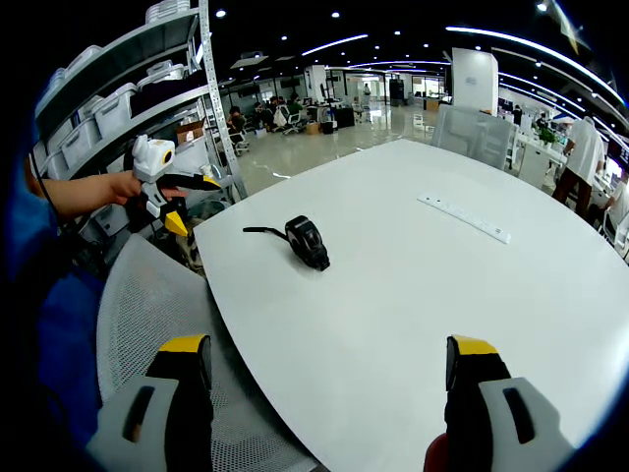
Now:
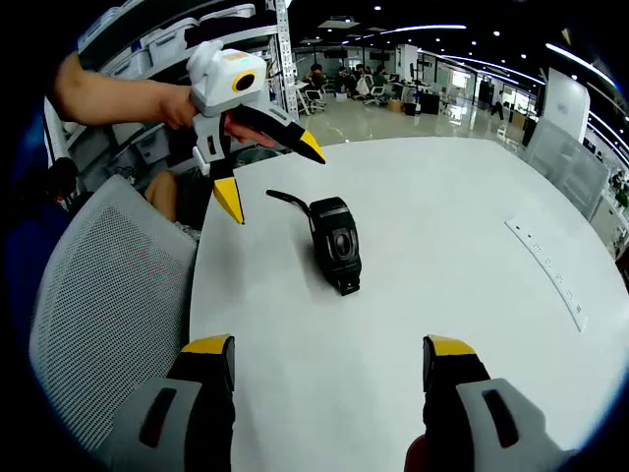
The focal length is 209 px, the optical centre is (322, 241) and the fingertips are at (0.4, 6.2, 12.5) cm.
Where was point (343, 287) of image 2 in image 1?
[321, 265]
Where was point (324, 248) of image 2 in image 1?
[303, 244]
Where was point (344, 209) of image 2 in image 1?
[307, 220]
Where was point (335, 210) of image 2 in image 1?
[302, 222]
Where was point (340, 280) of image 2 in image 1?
[318, 262]
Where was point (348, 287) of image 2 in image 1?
[323, 264]
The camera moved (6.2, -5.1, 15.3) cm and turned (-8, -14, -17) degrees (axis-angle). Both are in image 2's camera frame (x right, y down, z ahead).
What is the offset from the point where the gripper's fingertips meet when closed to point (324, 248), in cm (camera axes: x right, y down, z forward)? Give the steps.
Match in image 1: (303, 244)
Lens distortion: small
Without the rotation = (303, 244) rotated by (8, 14, 17) degrees = (358, 217)
Shift in x = 358 − 324 = 34 px
Pixels from centre = 358 − 322 = 36 px
Depth = (focal length × move right − pixels from centre × move ahead) ÷ shift = (209 × 6.2 − 36 × 15.3) ÷ 34 = (1295.8 − 550.8) ÷ 34 = 745 ÷ 34 = 21.9 cm
Right of the camera = (x − centre x) × depth ÷ focal length = (324 − 322) × 21.9 ÷ 209 = 0.2 cm
Down from the camera = (y − centre y) × depth ÷ focal length = (248 − 241) × 21.9 ÷ 209 = 0.7 cm
Offset = (right, down, depth) − fingertips = (0.2, 0.7, 21.9) − (0.4, 6.2, 12.5) = (-0.2, -5.5, 9.4) cm
Between the fingers? no
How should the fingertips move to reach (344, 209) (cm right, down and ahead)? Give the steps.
Match in image 1: (307, 220)
Lens distortion: small
Without the rotation = (307, 220) rotated by (8, 14, 17) degrees = (370, 194)
Shift in x = 370 − 344 = 26 px
Pixels from centre = 370 − 322 = 48 px
Depth = (focal length × move right − pixels from centre × move ahead) ÷ shift = (209 × 6.2 − 48 × 15.3) ÷ 26 = (1295.8 − 734.4) ÷ 26 = 561.4 ÷ 26 = 21.6 cm
Right of the camera = (x − centre x) × depth ÷ focal length = (344 − 322) × 21.6 ÷ 209 = 2.3 cm
Down from the camera = (y − centre y) × depth ÷ focal length = (209 − 241) × 21.6 ÷ 209 = -3.3 cm
Offset = (right, down, depth) − fingertips = (2.3, -3.3, 21.6) − (0.4, 6.2, 12.5) = (1.9, -9.5, 9.1) cm
Between the fingers? no
